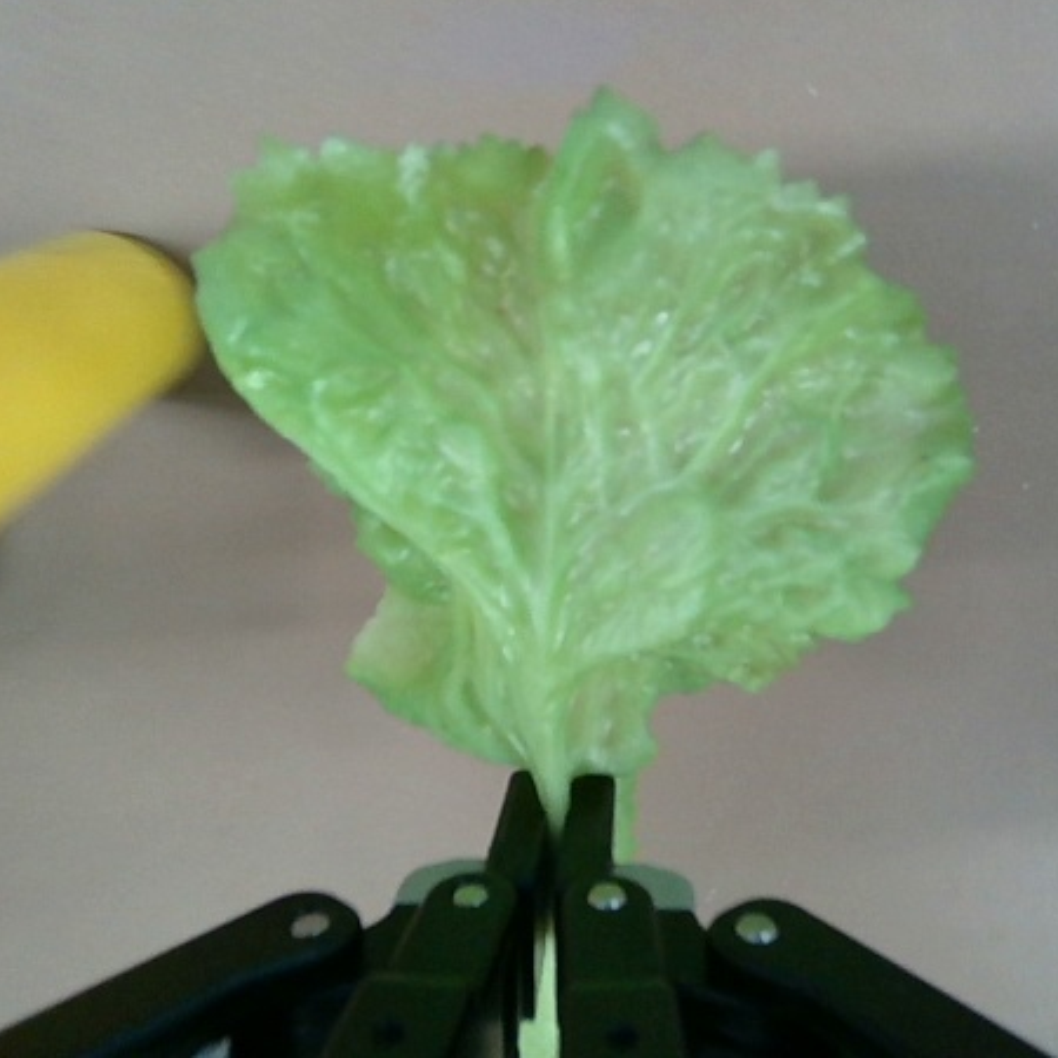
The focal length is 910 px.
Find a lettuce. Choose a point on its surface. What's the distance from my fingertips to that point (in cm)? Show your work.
Where the fingertips would meet: at (566, 828), depth: about 16.4 cm
Lettuce: at (645, 445), depth: about 12.7 cm
Ahead = object depth - fingertip depth = 12.7 - 16.4 = -3.7 cm
Right of the fingertips: about 1.3 cm
Down from the fingertips: about -6.7 cm
Straight-line distance = sqrt(ahead^2 + right^2 + down^2) = sqrt((-3.7)^2 + 1.3^2 + (-6.7)^2) = 7.8 cm
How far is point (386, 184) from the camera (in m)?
0.117
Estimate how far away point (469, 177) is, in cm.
12.0
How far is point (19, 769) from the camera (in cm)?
32.7
